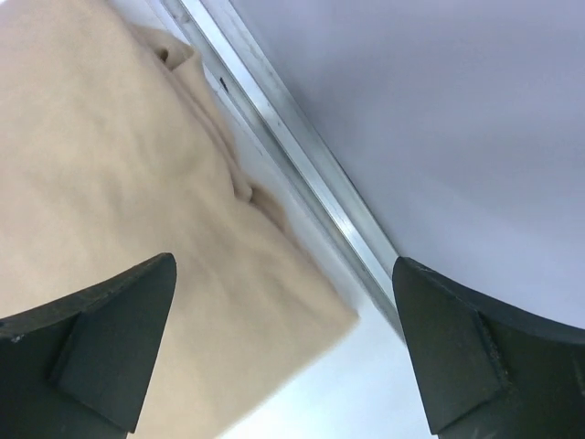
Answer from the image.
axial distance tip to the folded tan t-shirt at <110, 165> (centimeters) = 7.3
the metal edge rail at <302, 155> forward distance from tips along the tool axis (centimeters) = 9.3
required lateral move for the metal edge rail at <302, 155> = right
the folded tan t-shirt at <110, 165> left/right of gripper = left
